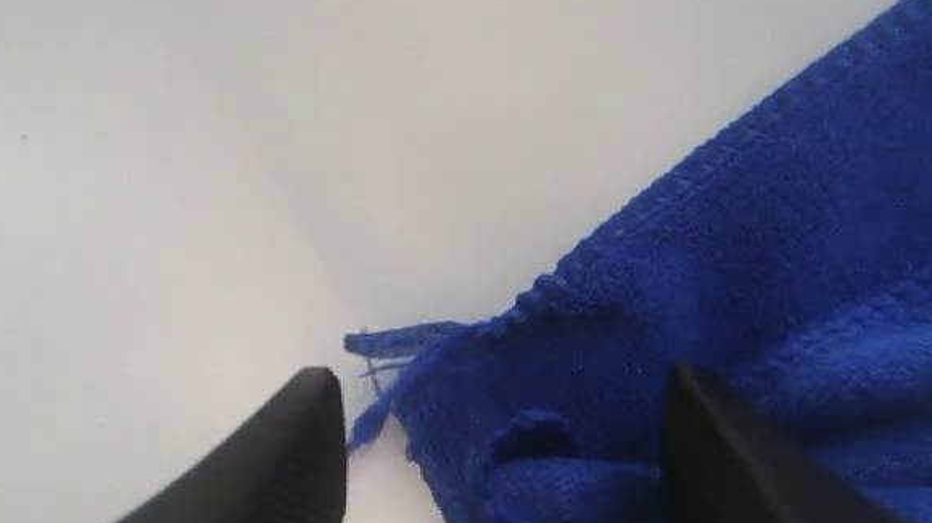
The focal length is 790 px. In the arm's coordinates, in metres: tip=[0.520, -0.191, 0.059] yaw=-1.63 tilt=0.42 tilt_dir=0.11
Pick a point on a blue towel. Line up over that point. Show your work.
Blue towel: at (818, 259)
Where the gripper would land: (510, 394)
Error right in the image ~ 0.054 m
Error up in the image ~ 0.024 m
Image right, in the arm's axes = (cos(yaw), sin(yaw)) = (cos(-1.63), sin(-1.63)) = (-0.059, -0.998)
Image up, in the arm's axes = (-sin(yaw), cos(yaw)) = (0.998, -0.059)
Move = error right * image right + error up * image up = 0.054 * (-0.059, -0.998) + 0.024 * (0.998, -0.059) = (0.021, -0.055) m
Target = tip + move = (0.520, -0.191) + (0.021, -0.055) = (0.541, -0.246) m
Distance to move = sqrt(0.021**2 + (-0.055)**2) = 0.059 m
Already lined up (within 0.02 m)? 0.059 >= 0.02, so no
